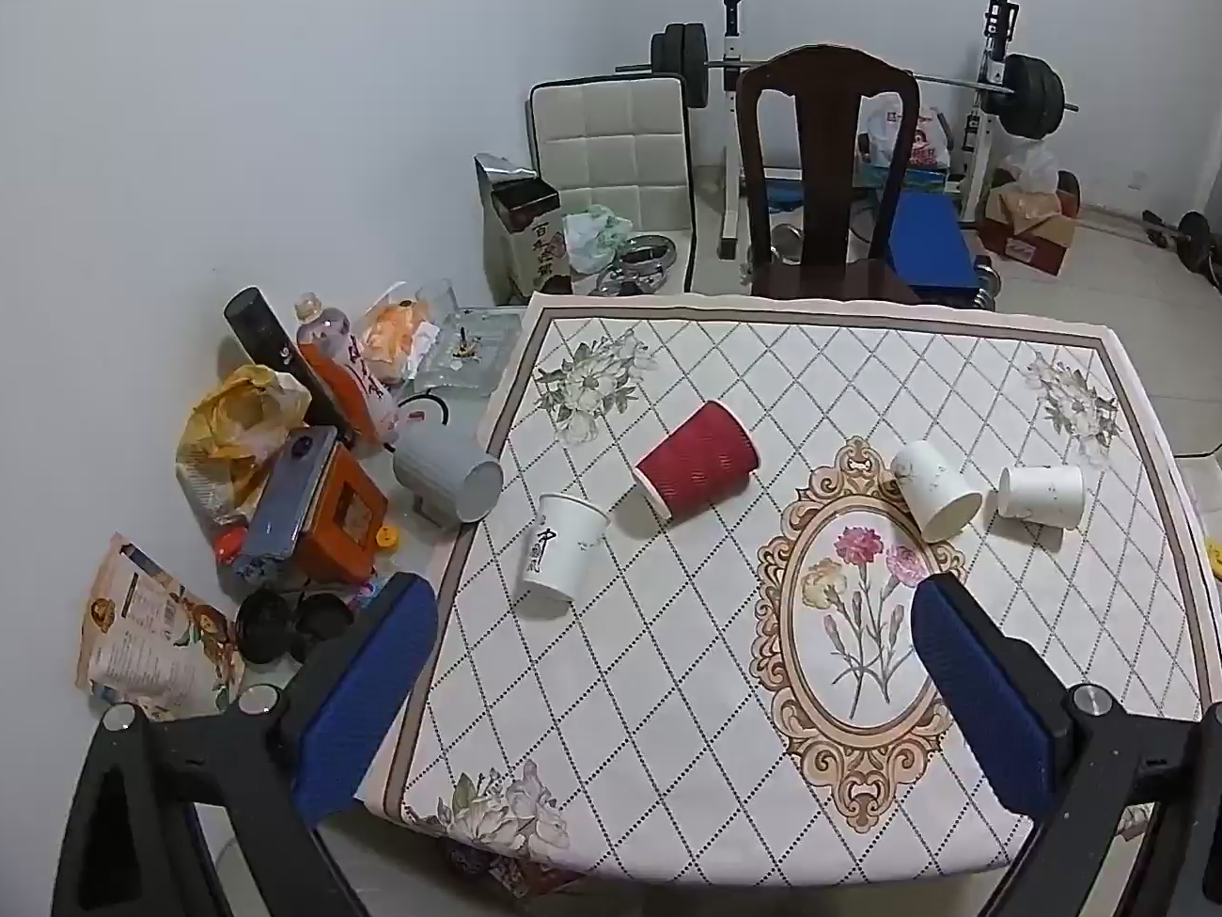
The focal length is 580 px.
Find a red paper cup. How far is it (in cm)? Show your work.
Position in the image: (705, 459)
Edge pixels: (651, 506), (743, 427)
Apparent span = √((743 − 651)² + (506 − 427)²) = 121 px
True span ≈ 11.4 cm
Depth = focal length × true span / apparent span = 580 × 11.4 / 121 = 54.6 cm
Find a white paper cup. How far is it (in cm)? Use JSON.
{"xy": [940, 498], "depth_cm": 48.8}
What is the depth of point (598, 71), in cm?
178.5
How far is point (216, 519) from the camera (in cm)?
46.9
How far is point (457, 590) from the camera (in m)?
0.53
